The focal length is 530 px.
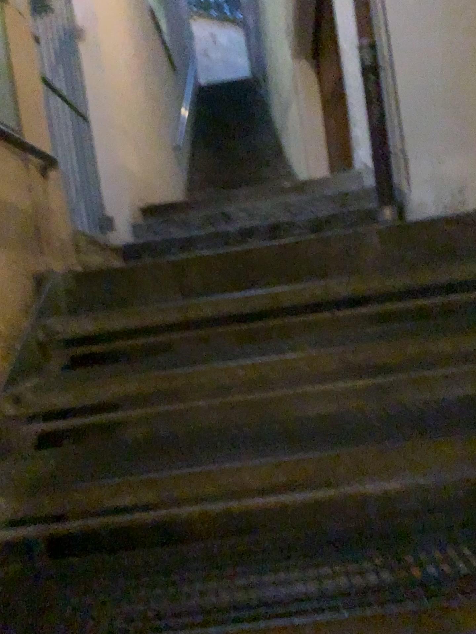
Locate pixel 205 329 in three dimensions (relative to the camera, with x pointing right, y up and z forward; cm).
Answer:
(-10, -6, 178)

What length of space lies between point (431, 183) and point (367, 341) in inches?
59.8

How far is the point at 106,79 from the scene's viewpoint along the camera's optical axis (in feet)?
12.6

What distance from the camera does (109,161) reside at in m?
3.79

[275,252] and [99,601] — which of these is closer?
[99,601]

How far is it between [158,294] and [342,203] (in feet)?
6.61

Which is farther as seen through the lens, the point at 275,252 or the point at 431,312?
the point at 275,252

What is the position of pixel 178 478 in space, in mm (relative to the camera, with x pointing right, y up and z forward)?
(-128, -368, 1160)

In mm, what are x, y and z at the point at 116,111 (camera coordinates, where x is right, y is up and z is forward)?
(-897, 1482, 3945)

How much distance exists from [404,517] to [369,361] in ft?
1.38

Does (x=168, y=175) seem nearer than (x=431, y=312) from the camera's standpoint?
No

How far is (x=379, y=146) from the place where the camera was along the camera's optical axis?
3.55m

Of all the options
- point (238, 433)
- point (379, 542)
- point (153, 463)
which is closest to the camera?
point (379, 542)

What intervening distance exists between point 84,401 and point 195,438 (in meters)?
0.33

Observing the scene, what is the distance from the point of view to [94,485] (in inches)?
47.4

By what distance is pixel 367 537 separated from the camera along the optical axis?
1.19 meters

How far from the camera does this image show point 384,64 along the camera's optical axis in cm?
320

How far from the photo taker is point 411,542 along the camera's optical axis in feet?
3.69

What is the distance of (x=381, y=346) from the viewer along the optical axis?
4.92 feet

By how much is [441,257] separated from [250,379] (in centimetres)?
96

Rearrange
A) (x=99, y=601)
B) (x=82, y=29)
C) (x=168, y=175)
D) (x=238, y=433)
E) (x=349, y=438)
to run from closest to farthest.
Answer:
(x=99, y=601)
(x=349, y=438)
(x=238, y=433)
(x=82, y=29)
(x=168, y=175)

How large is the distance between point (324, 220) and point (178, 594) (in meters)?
2.67

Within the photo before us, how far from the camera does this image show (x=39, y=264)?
2016 mm
